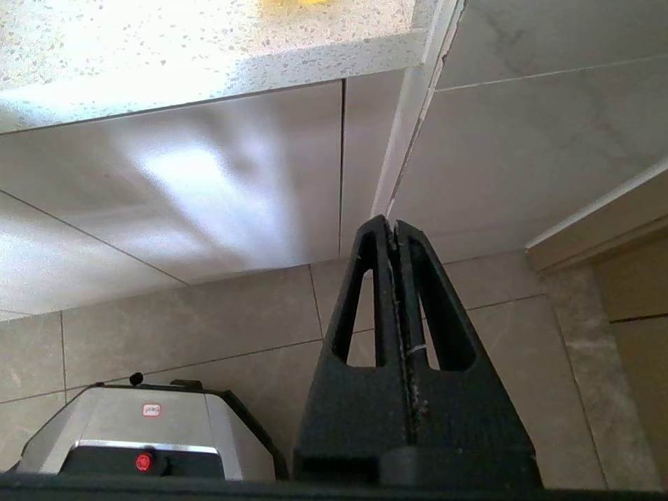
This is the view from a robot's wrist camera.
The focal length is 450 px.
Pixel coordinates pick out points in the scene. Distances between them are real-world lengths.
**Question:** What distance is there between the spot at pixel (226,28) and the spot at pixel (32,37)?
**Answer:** Just about 0.124 m.

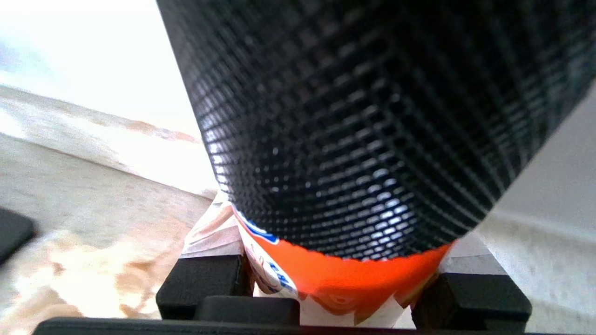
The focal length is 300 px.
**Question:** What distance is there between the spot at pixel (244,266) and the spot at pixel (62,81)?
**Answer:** Just about 0.215 m.

